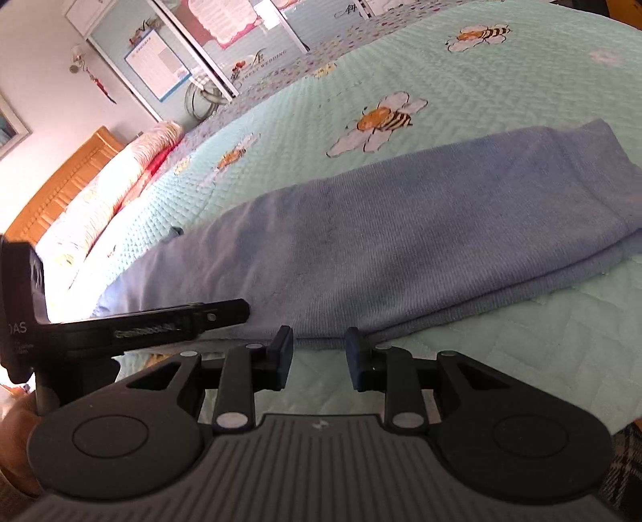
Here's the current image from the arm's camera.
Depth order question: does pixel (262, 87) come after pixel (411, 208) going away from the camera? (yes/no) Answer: Yes.
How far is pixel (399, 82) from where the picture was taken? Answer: Close to 37.1 centimetres.
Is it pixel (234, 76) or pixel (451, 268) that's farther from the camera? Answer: Pixel (234, 76) is farther.
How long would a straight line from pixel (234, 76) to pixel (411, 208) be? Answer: My estimate is 253.9 centimetres.
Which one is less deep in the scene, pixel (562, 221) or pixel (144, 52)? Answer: pixel (562, 221)
